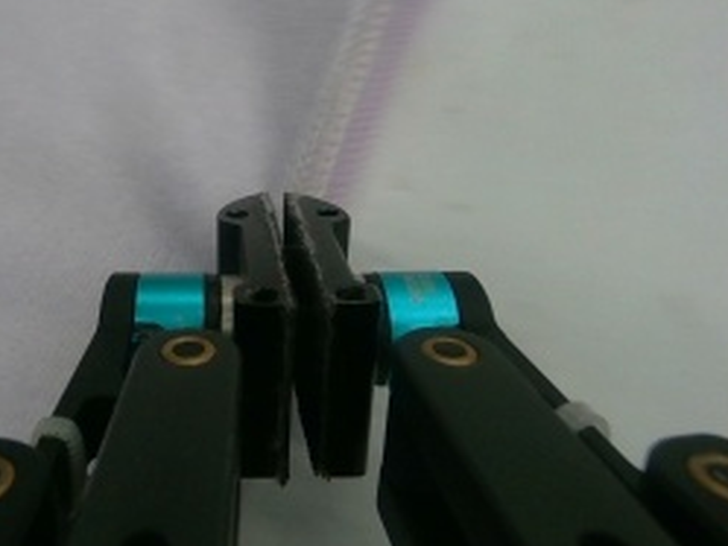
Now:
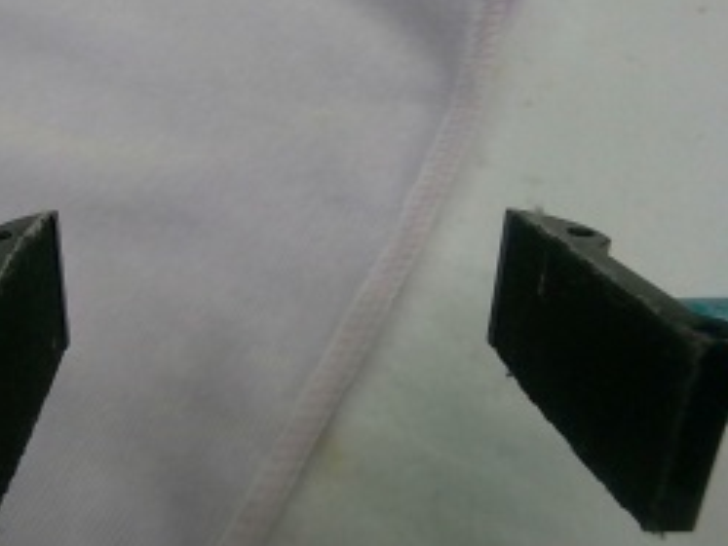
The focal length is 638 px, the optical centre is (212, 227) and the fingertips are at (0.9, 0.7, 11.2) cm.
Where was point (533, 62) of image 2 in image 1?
[457, 58]
